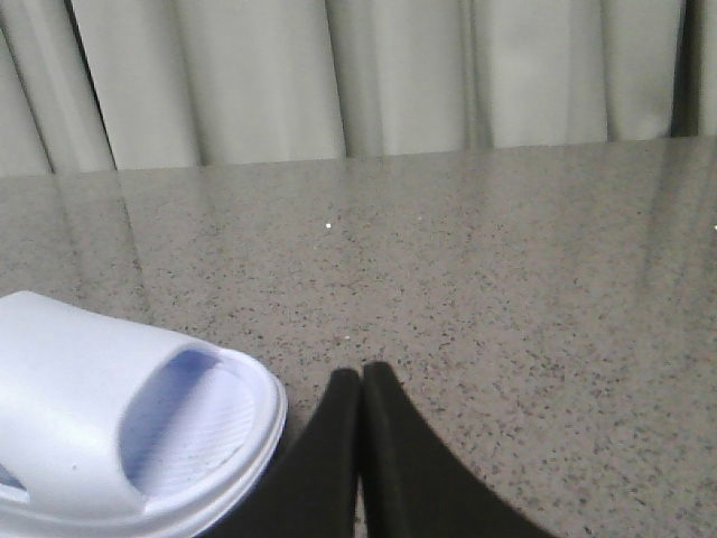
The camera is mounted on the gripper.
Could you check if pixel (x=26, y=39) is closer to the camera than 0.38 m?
nope
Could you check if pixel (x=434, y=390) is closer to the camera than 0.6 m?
yep
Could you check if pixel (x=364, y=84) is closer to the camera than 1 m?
yep
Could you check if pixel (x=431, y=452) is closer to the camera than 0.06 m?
nope
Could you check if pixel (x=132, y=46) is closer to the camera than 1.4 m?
yep
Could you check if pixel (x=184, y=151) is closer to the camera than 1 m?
yep
